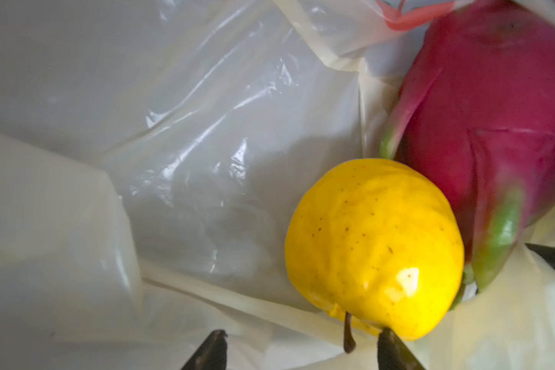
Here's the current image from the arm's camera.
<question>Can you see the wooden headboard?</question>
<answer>no</answer>
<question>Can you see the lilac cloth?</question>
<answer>no</answer>
